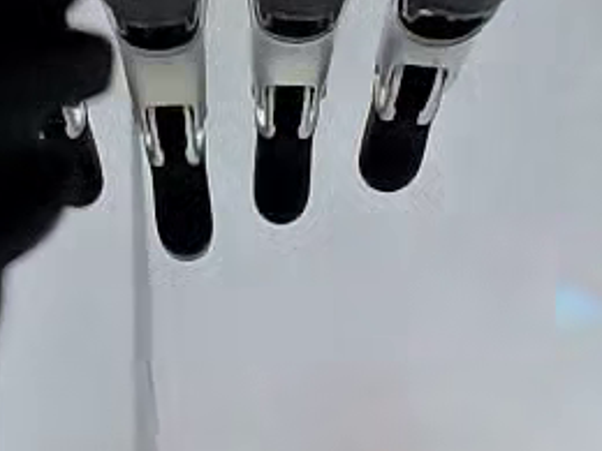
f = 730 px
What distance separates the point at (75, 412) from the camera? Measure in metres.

0.541 m

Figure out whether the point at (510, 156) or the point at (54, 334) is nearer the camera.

The point at (510, 156)

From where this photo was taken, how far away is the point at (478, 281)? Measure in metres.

0.475 m

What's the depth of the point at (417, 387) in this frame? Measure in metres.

0.472 m

